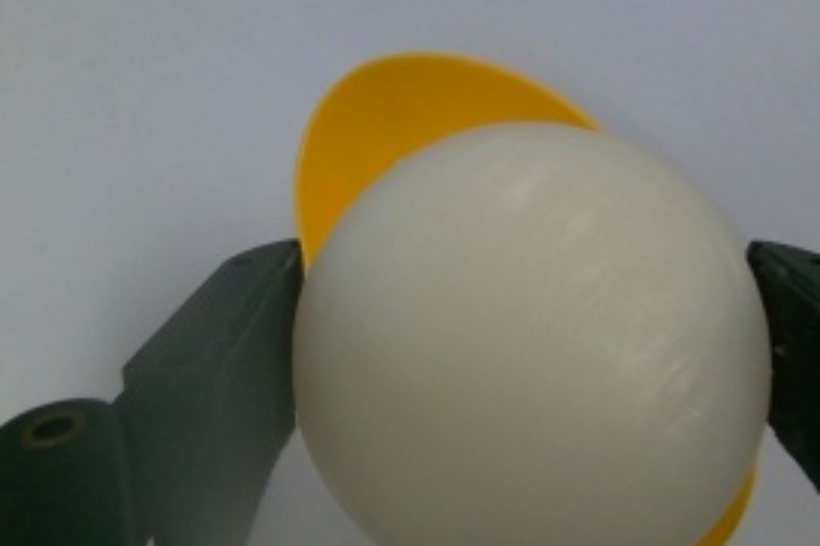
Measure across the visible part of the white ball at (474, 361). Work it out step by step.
Actual size ≈ 5.9 cm
Edges: (296, 361), (767, 361)
Size in pixels = 767 − 296 = 471 px
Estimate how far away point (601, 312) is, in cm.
7.4
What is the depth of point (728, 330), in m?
0.079
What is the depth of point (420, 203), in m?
0.082
